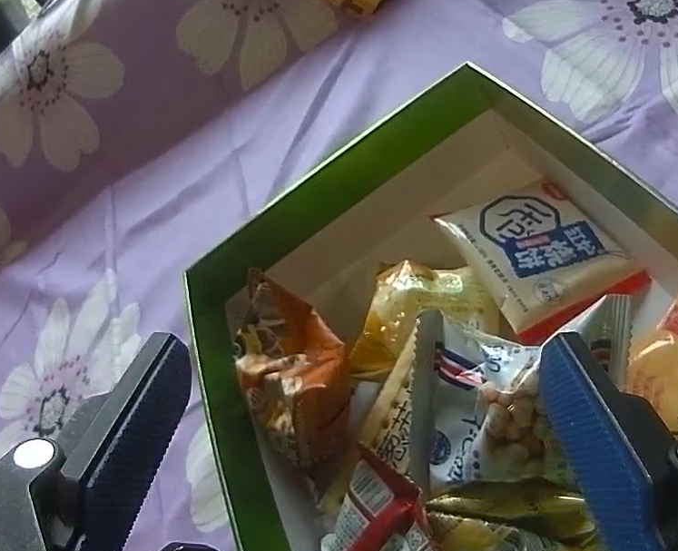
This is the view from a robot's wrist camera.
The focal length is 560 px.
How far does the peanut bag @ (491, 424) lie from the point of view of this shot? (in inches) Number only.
6.6
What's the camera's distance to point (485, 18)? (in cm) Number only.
40.8
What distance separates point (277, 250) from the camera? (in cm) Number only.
32.0
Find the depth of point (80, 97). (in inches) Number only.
23.8
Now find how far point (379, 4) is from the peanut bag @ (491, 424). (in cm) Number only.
46.9
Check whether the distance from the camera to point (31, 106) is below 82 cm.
Yes.
